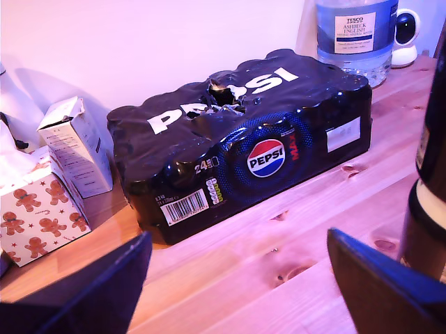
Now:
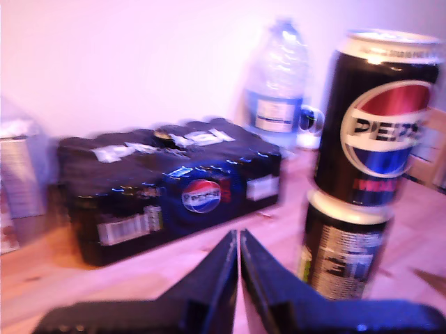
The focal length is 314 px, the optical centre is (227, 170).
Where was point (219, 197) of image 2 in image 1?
[283, 156]
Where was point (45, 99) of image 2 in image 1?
[84, 70]
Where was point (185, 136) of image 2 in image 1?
[239, 83]
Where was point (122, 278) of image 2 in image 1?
[189, 258]
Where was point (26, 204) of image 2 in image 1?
[91, 183]
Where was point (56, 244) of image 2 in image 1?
[125, 223]
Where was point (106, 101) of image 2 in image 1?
[147, 59]
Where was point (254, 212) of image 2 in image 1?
[334, 166]
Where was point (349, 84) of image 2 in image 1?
out of view
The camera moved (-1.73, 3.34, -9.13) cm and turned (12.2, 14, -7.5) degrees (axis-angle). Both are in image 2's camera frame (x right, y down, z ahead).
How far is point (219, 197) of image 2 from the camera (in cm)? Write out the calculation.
In image 1: (283, 156)
Lens distortion: small
With the camera's turn undone = (283, 156) rotated by (-12.2, -14, 7.5) degrees = (203, 226)
Shift in y = 226 - 197 = 29 px
Pixels from centre = 226 - 170 = 56 px
Depth = (focal length * move down - pixels from centre * move ahead) / shift = (314 * 3.34 - 56 * (-9.13)) / 29 = (1048.76 - (-511.28)) / 29 = 1560.04 / 29 = 53.8 cm
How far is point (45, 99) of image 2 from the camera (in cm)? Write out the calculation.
In image 1: (84, 70)
Lens distortion: small
With the camera's turn undone = (84, 70) rotated by (-12.2, -14, 7.5) degrees = (1, 106)
Shift in x = 1 - 45 = -44 px
Pixels from centre = 1 - 227 = -226 px
Depth = (focal length * move right - pixels from centre * move ahead) / shift = (314 * (-1.73) - (-226) * (-9.13)) / (-44) = (-543.22 - 2063.38) / (-44) = -2606.6 / (-44) = 59.2 cm
